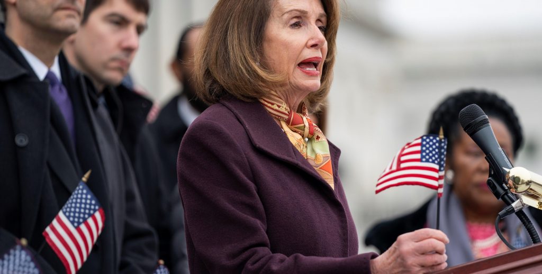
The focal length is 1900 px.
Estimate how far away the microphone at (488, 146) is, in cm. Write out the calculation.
Edges: (469, 104), (512, 201)
Actual span parallel to the image plane ~ 34.3 cm
Apparent span = sqrt((512 - 469)**2 + (201 - 104)**2) = 106 px
Depth = focal length * actual span / apparent span = 1900 * 34.3 / 106 = 614.8 cm
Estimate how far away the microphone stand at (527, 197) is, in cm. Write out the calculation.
Edges: (528, 170), (510, 249)
Actual span parallel to the image plane ~ 25.9 cm
Apparent span = sqrt((528 - 510)**2 + (249 - 170)**2) = 81 px
Depth = focal length * actual span / apparent span = 1900 * 25.9 / 81 = 607.5 cm
